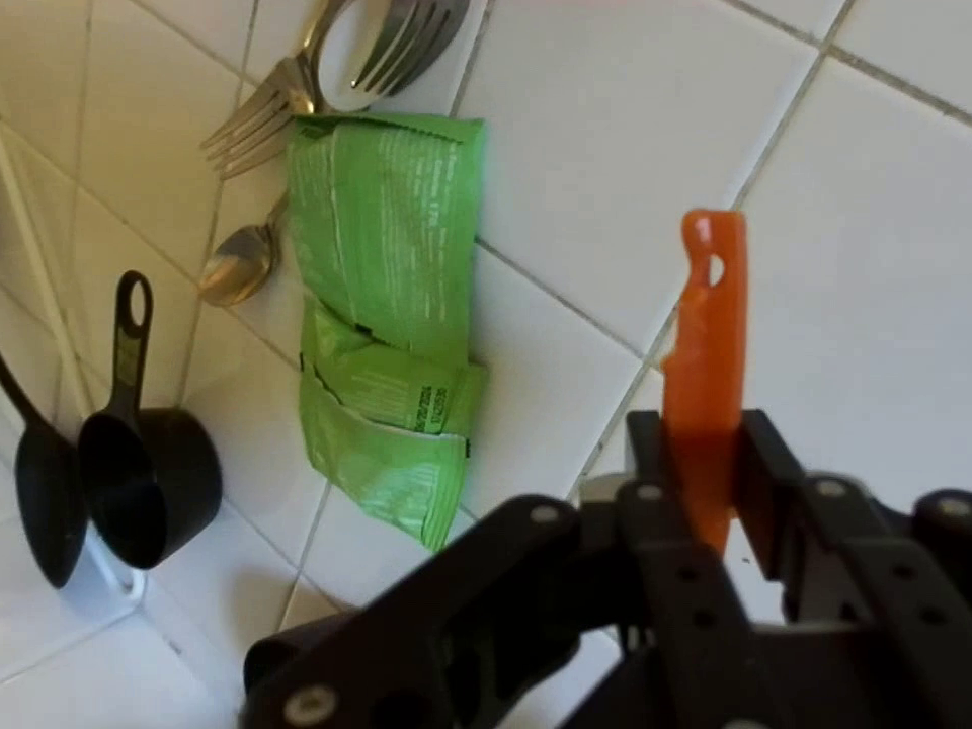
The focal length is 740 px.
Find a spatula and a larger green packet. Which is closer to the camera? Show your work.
Spatula: at (709, 366), depth ≈ 15.7 cm
Larger green packet: at (386, 222), depth ≈ 28.8 cm
Comparison: 15.7 < 28.8
Closer to the camera: spatula
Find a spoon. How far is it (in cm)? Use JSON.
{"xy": [238, 266], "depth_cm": 35.5}
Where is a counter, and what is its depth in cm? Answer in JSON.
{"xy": [926, 254], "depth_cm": 21.3}
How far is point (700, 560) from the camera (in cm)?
10.1
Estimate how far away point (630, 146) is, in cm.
25.2
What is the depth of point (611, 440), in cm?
28.5
